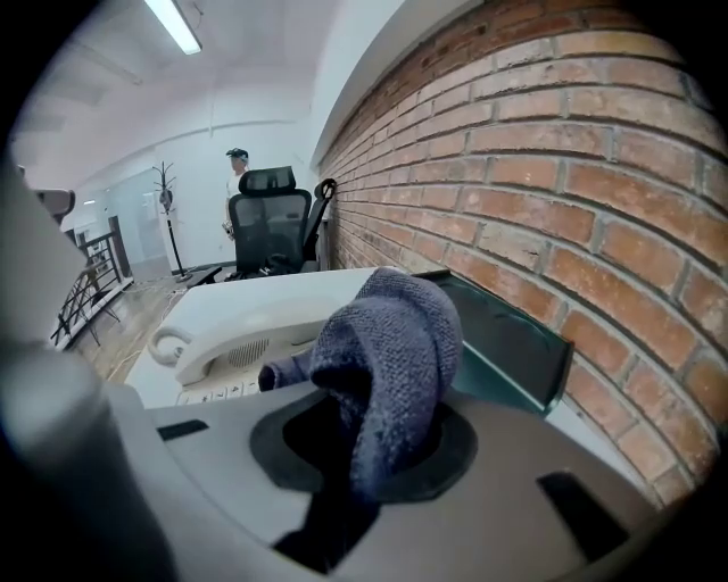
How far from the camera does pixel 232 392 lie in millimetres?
114

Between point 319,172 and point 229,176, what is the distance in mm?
1364

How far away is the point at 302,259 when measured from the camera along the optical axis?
1.027m

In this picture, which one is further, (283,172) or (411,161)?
(283,172)

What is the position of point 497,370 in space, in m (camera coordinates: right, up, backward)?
(0.124, -0.076, -0.132)

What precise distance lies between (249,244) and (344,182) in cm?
73.3

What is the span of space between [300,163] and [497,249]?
290.9 centimetres

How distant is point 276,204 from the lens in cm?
91.3

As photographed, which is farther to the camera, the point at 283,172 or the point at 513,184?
the point at 283,172

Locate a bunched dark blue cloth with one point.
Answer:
(387,354)

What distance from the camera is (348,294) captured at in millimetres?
377

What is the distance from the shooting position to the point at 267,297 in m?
0.342

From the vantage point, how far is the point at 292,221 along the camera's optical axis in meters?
0.957

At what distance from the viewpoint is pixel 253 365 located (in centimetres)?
13.9

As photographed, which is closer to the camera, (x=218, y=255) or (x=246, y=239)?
(x=246, y=239)

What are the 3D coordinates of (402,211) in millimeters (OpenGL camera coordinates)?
(105, 238, -488)

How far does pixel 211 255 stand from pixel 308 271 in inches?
107.58

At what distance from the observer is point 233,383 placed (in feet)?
0.400
